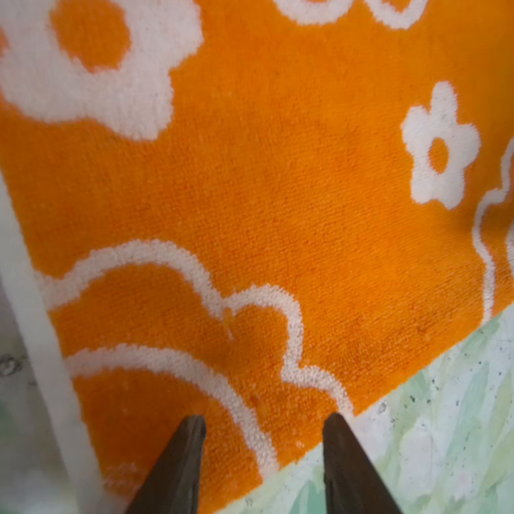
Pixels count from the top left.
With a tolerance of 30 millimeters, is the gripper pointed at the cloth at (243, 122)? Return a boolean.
False
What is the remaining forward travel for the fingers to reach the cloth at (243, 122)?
0.048 meters.
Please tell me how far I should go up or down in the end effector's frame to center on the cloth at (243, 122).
0.069 meters up.
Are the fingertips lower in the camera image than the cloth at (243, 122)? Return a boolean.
True.
